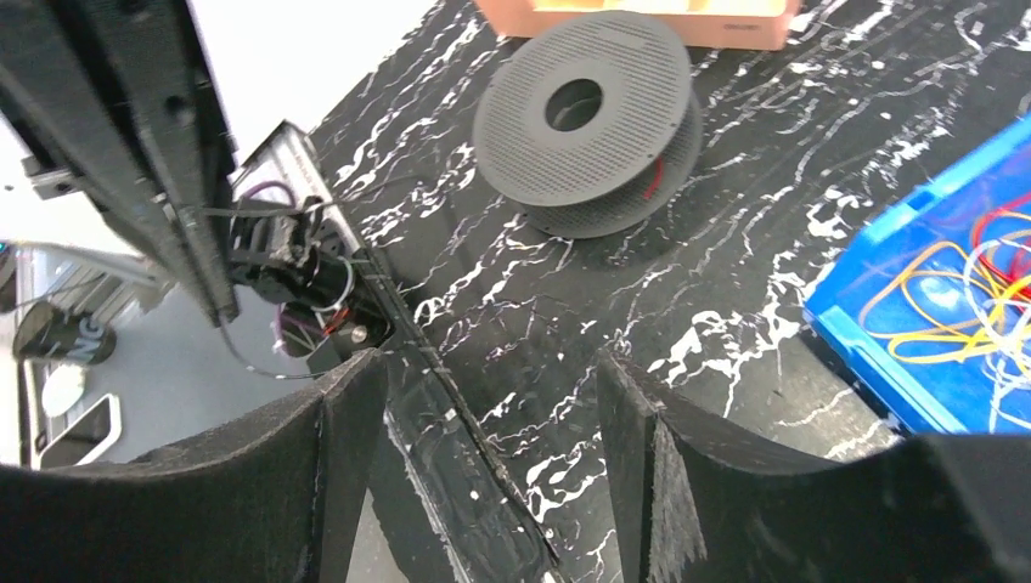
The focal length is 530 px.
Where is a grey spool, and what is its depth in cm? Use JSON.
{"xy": [589, 112], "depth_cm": 46.9}
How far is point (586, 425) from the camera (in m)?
0.427
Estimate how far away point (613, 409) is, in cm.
12.3
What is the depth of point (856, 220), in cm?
38.7
